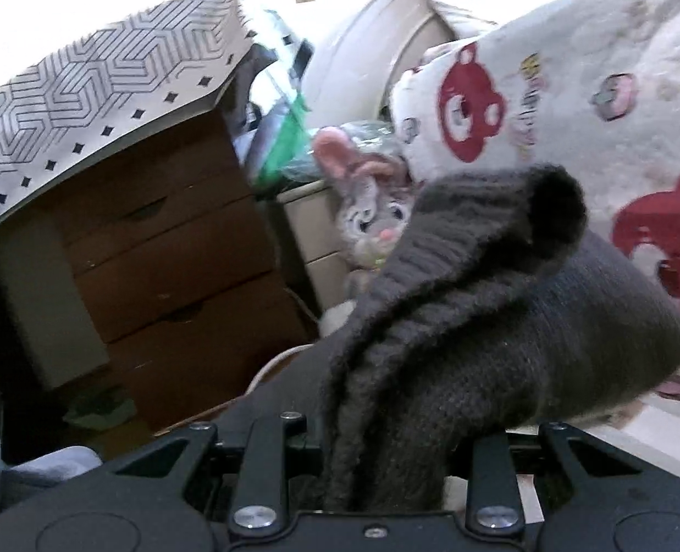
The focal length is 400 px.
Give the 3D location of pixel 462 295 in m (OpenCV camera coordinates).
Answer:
(0.028, 0.004, 0.089)

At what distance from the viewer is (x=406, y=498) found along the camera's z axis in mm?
84

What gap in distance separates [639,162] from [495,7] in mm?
1016

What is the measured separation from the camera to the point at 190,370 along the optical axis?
0.763 metres

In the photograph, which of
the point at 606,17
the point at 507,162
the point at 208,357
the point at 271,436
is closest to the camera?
the point at 271,436

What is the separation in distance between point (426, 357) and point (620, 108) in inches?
19.76

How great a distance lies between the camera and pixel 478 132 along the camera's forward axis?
2.266ft

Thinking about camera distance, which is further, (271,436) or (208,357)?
(208,357)

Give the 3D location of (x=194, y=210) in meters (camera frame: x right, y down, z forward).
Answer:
(-0.271, -0.123, 0.716)

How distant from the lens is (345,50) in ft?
3.717

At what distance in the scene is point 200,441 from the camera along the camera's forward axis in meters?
0.081

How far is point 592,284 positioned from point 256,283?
72.9cm

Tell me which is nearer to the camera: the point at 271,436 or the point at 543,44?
the point at 271,436

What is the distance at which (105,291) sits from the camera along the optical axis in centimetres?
69.3

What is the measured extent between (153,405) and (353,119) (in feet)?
3.109

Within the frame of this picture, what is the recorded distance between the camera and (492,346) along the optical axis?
0.293ft

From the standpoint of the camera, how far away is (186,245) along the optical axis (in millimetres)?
724

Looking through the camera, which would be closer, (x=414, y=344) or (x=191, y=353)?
(x=414, y=344)

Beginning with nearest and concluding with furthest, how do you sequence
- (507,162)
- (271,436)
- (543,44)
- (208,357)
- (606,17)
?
(271,436) < (606,17) < (543,44) < (507,162) < (208,357)

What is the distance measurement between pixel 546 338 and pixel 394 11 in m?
1.334

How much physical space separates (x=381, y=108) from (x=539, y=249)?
1170mm

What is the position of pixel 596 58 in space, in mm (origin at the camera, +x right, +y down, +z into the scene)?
(327, -297, 398)

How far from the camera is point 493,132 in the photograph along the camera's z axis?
0.652 m
